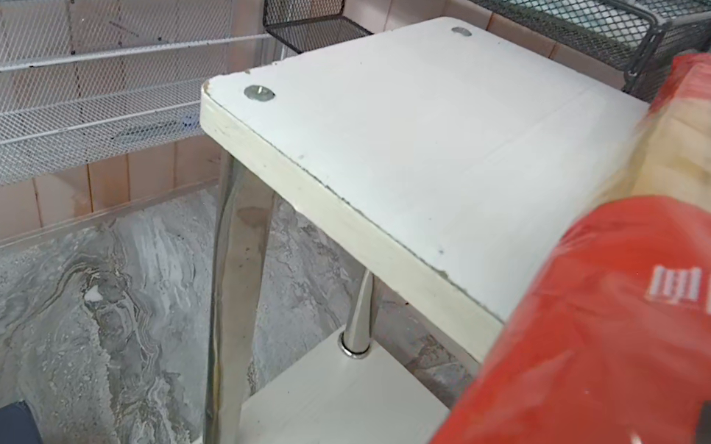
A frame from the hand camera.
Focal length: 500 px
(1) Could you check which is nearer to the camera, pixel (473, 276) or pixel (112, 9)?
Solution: pixel (473, 276)
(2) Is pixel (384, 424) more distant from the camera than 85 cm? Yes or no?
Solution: No.
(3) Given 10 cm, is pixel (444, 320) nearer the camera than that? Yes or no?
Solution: No.
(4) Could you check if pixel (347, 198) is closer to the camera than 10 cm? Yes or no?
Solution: No.
